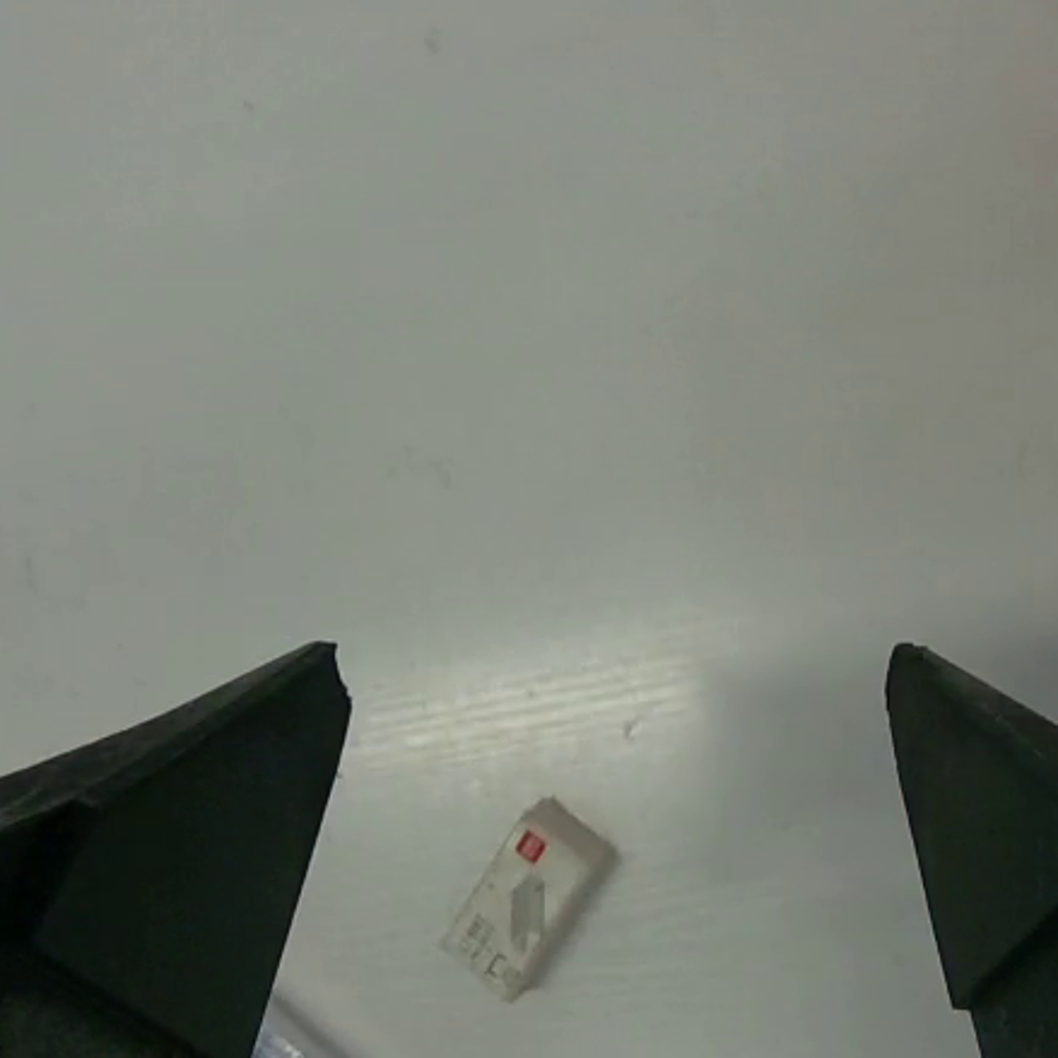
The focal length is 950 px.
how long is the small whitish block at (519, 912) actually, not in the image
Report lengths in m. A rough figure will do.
Around 0.06 meters
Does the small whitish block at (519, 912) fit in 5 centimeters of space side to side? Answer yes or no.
Yes
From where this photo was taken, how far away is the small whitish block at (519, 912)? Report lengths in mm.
Around 295 millimeters
